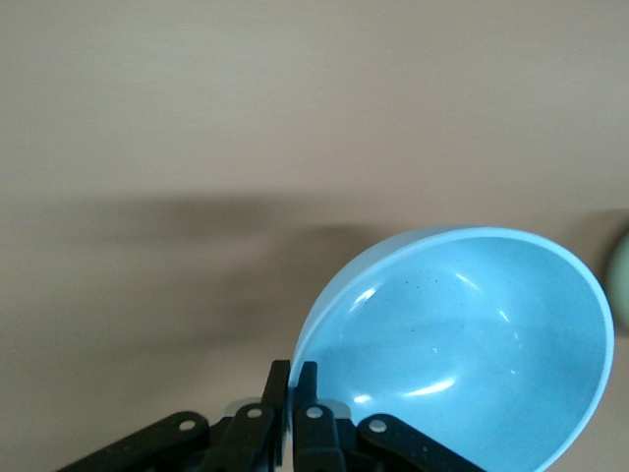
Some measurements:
Q: Give me the range from the camera to pixel (436,367). Measure in cm.
A: approx. 18.1 centimetres
Q: Measure the straight-line distance from pixel (337,299) to pixel (40,215). Measure in cm.
A: approx. 19.4 centimetres
Q: Distance of pixel (165,452) from the lens? Measure in cm.
A: approx. 9.9 centimetres
Q: How much distance lies between pixel (436,367) and pixel (92,385), point to point? Measure in cm.
A: approx. 22.3 centimetres
Q: Pixel (40,215) and pixel (576,305): which is further from the camera?
A: pixel (40,215)
